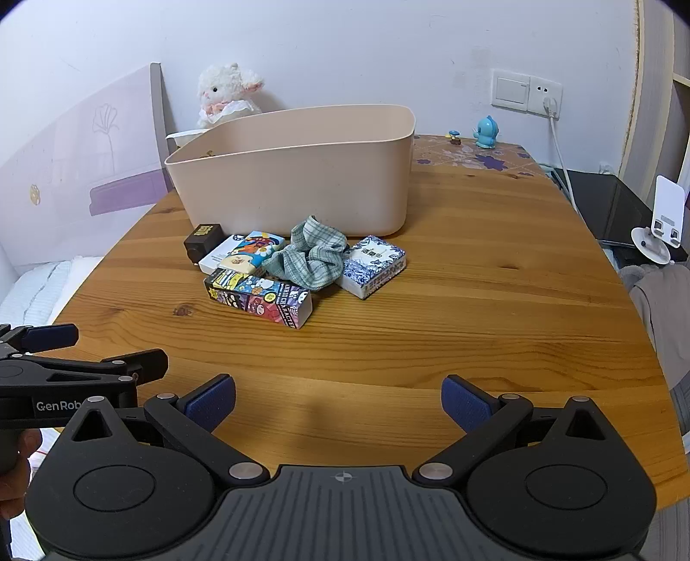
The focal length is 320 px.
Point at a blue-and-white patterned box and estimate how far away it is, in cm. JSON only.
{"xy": [372, 262], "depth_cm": 29.5}
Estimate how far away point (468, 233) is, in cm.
35.5
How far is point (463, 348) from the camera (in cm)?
24.5
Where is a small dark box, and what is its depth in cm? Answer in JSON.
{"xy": [207, 236], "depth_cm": 34.3}
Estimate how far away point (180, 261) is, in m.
0.373
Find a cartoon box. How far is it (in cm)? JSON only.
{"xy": [276, 300], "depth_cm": 27.1}
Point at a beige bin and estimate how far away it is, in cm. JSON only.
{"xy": [336, 164], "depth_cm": 28.4}
